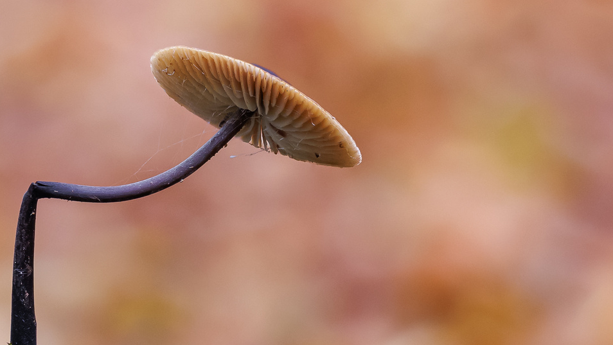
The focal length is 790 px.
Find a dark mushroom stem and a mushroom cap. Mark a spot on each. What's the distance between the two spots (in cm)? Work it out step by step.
Dark mushroom stem: pixel (83, 193), depth ≈ 8.1 cm
Mushroom cap: pixel (259, 97), depth ≈ 8.9 cm
Gap in the image plane ≈ 2.1 cm
Depth gap = 8.9 - 8.1 = 0.8 cm
Distance = √(gap in the image plane² + depth gap²) = √(2.1² + 0.8²) = 2.2 cm
